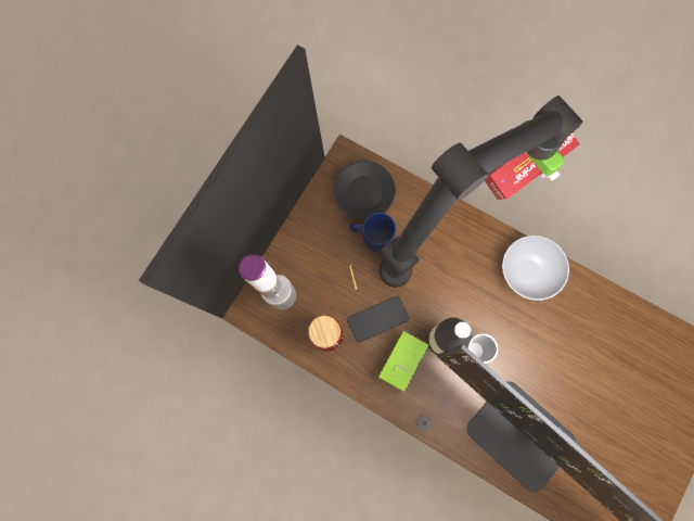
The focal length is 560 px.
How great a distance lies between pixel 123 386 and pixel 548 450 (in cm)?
156.6

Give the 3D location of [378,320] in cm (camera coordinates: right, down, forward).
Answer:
(8.0, 15.1, 141.0)

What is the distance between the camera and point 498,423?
4.418 feet

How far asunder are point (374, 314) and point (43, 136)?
1740mm

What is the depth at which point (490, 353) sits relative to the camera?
132.3 cm

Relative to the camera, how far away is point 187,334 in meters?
2.140

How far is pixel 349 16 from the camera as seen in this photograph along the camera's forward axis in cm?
240.4

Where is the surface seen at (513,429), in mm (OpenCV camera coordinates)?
(397, 403, 1343)

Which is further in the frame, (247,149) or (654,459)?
(654,459)

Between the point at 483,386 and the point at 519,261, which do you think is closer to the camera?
the point at 483,386

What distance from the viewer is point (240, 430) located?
2.059 m

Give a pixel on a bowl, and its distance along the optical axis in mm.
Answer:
[536,267], 1429 mm

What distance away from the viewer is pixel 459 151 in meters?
0.891

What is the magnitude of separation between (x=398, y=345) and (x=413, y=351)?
38mm

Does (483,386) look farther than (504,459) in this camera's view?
No

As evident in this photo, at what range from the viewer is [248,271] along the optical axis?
3.503ft

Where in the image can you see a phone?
[377,319]

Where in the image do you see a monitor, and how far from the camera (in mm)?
(541, 433), 1059 mm

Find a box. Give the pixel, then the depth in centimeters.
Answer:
(403, 360), 132.3 centimeters

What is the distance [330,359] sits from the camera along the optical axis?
1.401m

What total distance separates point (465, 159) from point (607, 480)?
58.1 cm
